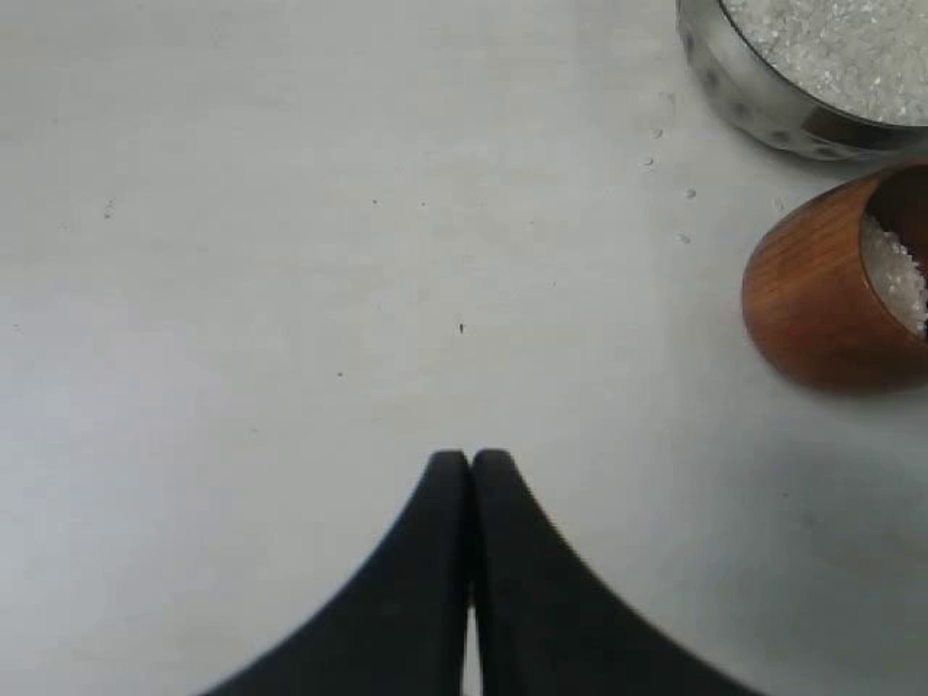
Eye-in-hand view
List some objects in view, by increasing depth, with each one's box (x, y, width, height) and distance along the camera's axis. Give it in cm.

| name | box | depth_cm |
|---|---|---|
| brown wooden cup | [742, 161, 186, 232] | 23.4 |
| metal bowl | [677, 0, 251, 161] | 26.0 |
| white granule | [724, 0, 204, 126] | 26.4 |
| white granule | [863, 216, 65, 120] | 26.7 |

